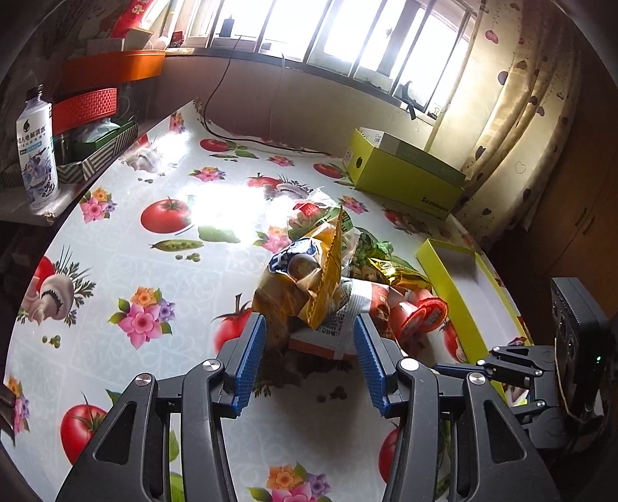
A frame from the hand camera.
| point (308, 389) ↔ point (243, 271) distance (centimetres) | 12.5 |
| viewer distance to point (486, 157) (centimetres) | 57.5 |
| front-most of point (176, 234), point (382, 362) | point (382, 362) |
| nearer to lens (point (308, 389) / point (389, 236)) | point (308, 389) |
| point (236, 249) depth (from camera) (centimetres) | 24.5 |
